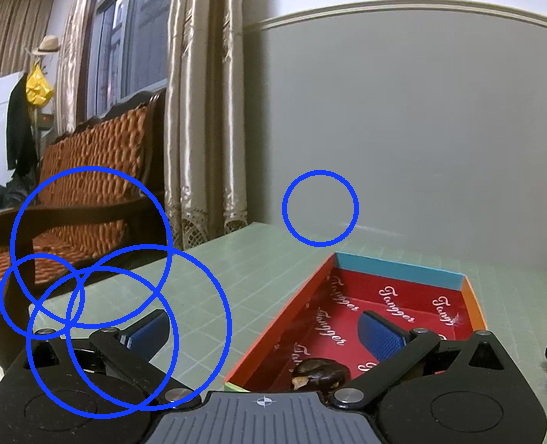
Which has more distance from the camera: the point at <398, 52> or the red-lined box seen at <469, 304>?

point at <398, 52>

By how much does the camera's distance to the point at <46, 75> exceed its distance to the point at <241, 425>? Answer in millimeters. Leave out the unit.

1501

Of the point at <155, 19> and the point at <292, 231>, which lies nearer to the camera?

point at <292, 231>

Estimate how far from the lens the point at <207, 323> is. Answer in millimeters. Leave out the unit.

285

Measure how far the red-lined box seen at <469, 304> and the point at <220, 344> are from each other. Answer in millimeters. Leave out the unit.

251

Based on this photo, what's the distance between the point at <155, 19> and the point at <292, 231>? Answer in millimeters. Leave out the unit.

1397

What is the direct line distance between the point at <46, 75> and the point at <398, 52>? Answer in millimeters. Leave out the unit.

2477

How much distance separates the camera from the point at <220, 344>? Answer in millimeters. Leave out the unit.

251

